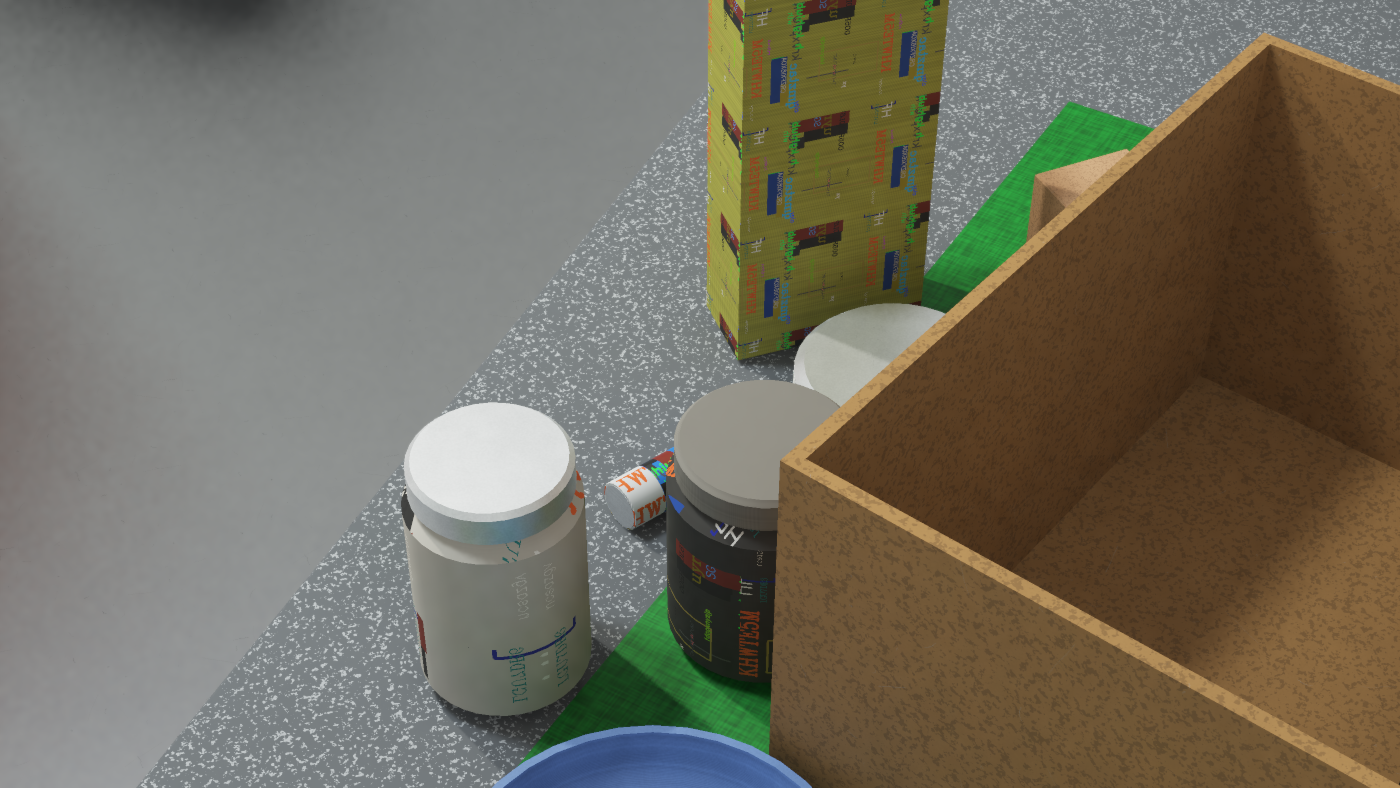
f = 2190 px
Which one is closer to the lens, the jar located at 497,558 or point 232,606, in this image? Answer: the jar located at 497,558
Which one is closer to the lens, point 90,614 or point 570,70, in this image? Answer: point 90,614
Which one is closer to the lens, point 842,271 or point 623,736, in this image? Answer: point 623,736
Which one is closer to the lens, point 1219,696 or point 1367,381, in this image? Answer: point 1219,696
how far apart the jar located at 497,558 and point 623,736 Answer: 2.9in
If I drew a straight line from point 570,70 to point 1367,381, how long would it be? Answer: 56.5in
